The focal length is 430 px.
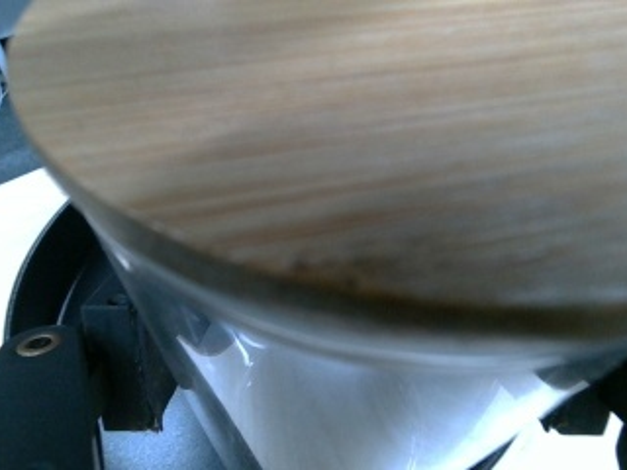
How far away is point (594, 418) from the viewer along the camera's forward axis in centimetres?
7.9

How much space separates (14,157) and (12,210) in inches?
58.34

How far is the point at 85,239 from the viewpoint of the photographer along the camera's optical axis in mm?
256

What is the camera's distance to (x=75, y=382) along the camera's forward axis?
58 millimetres

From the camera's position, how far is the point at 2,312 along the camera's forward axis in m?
0.241

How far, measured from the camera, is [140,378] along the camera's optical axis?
2.90 inches

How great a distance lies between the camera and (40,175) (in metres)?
0.330

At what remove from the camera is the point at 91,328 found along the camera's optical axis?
7.2 centimetres

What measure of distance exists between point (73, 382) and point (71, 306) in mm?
208

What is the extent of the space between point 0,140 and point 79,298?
5.684ft

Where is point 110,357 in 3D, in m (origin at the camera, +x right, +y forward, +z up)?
(-0.036, 0.073, -0.021)

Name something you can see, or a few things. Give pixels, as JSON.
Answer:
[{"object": "round wooden lid", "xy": [392, 147]}]

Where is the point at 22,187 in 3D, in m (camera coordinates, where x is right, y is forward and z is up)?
(-0.227, 0.322, 0.038)

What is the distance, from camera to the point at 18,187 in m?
0.322
